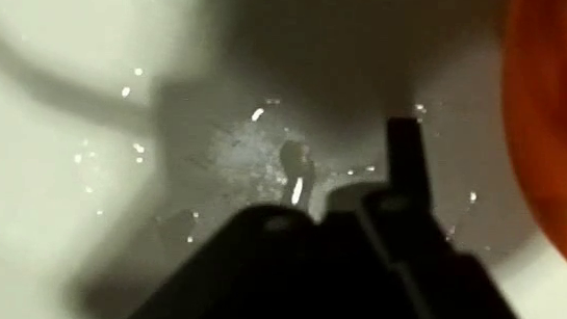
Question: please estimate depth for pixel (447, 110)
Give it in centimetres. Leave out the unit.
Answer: 18.4

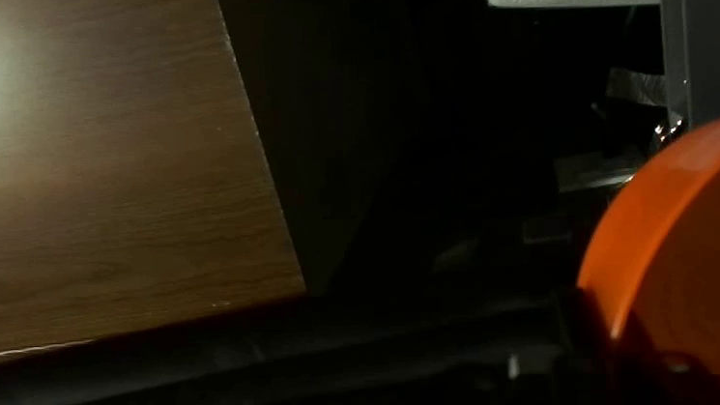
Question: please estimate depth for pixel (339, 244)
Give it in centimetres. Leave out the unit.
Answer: 85.1

